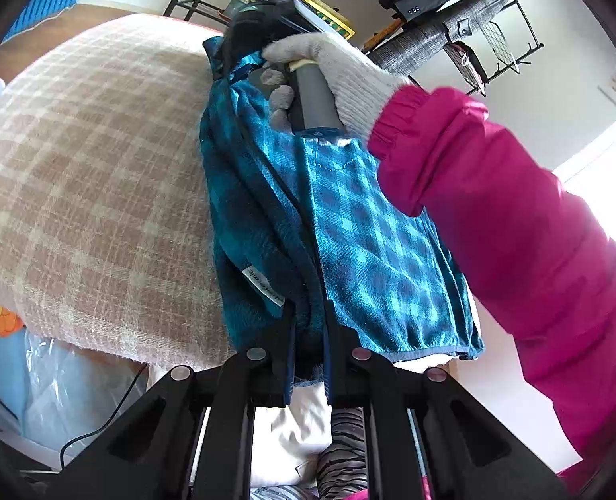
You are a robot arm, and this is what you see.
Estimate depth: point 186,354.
around 5.3 inches
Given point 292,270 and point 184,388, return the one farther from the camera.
point 292,270
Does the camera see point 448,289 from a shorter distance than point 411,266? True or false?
false
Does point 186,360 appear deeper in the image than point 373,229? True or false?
false
